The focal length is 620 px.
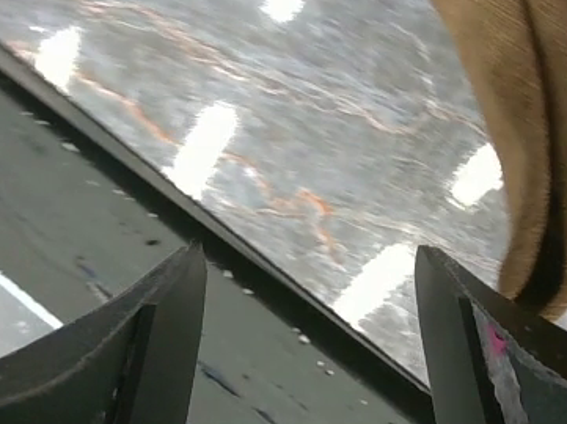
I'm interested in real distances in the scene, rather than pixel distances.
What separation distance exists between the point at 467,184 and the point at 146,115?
5.08 inches

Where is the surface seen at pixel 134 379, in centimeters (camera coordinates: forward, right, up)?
(9.4, -2.2, -2.5)

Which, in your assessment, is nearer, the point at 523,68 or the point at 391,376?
the point at 523,68

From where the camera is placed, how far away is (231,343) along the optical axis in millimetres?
297

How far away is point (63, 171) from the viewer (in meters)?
0.29

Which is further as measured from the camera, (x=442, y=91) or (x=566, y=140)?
(x=442, y=91)

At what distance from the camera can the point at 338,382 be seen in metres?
0.28

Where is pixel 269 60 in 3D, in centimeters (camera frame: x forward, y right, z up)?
(21.0, -0.5, 5.2)

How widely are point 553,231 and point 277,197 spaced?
110 millimetres

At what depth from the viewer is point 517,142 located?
0.16 meters

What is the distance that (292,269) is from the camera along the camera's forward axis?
0.26 metres

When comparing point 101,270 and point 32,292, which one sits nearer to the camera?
point 101,270

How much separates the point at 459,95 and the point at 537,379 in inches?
5.10

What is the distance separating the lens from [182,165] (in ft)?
0.83

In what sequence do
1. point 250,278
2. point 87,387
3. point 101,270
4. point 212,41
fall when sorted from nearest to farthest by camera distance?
point 87,387, point 212,41, point 250,278, point 101,270

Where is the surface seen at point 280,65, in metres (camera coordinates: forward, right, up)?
(0.209, -0.001, 0.050)

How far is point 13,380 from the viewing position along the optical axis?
0.07 metres

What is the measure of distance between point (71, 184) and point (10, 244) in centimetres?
7.1

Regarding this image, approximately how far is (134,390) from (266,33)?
14.2cm

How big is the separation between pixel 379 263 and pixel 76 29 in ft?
0.49

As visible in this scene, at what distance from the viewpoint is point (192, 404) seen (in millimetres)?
334

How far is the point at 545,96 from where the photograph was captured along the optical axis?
150mm

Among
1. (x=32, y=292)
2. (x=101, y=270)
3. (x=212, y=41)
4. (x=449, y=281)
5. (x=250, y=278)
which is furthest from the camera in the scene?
(x=32, y=292)
